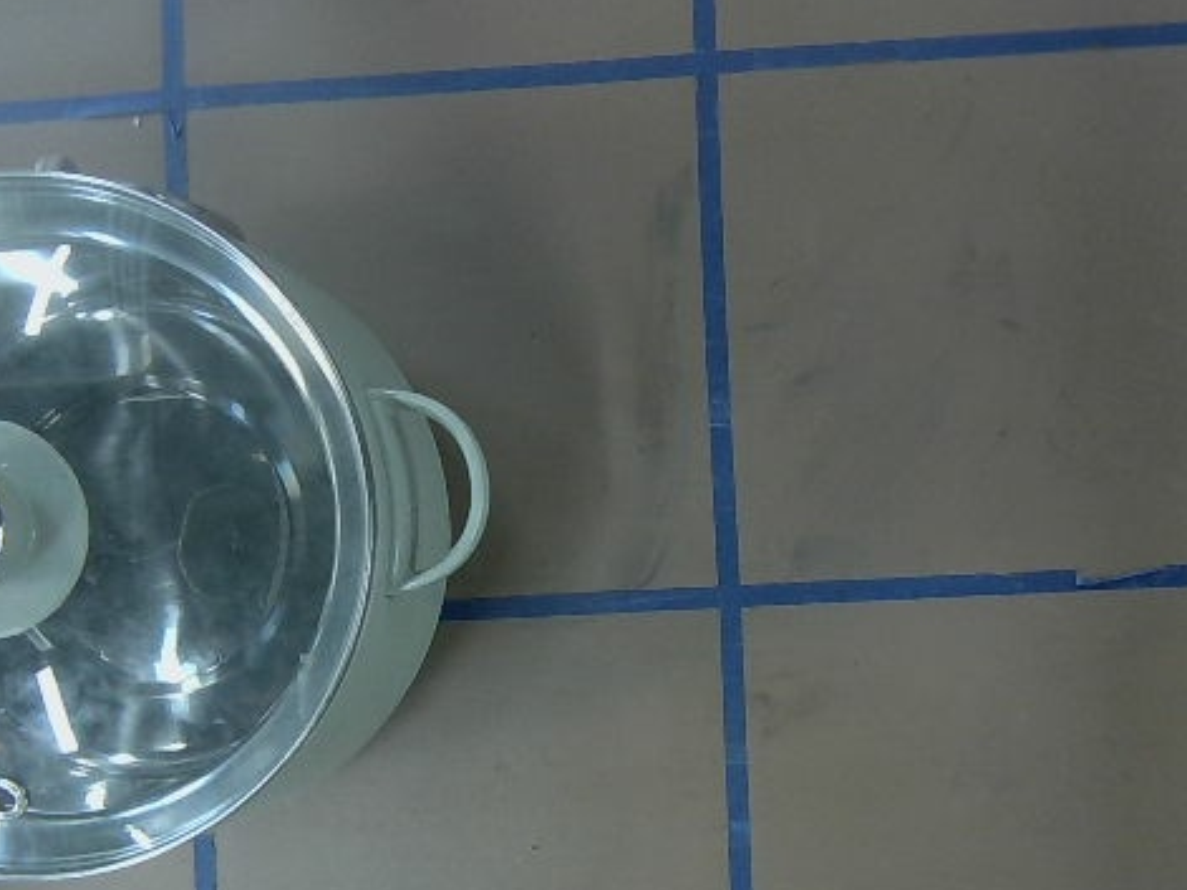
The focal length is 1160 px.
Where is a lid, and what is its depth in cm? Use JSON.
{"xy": [154, 563], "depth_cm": 43.6}
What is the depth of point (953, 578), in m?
0.519
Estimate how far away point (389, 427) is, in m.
0.409
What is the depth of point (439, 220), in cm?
52.4
